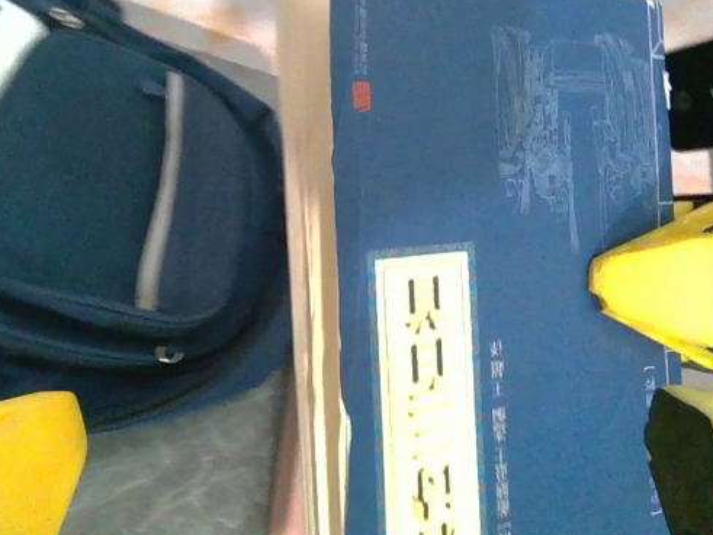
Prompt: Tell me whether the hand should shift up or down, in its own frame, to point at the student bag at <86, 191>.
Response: down

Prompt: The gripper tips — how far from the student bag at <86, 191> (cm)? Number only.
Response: 29.4

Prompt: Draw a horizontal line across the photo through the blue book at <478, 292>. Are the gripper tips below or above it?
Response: below

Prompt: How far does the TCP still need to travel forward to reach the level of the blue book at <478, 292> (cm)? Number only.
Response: 6.1

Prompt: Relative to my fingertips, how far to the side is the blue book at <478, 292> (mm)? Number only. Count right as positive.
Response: 32

